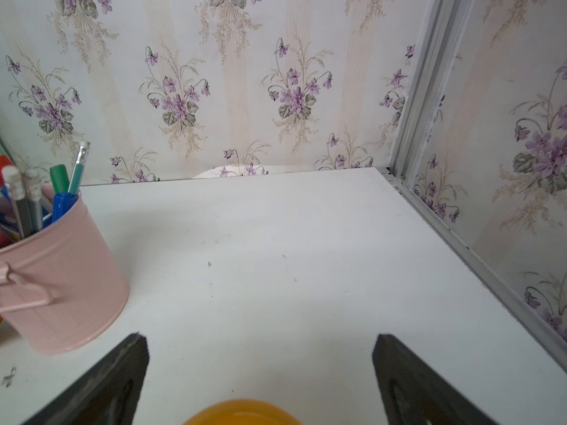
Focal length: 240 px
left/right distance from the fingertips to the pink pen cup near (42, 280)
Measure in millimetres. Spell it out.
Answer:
One hundred fifty-seven millimetres to the left
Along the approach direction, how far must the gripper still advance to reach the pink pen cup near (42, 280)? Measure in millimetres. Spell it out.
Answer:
Seventy-two millimetres
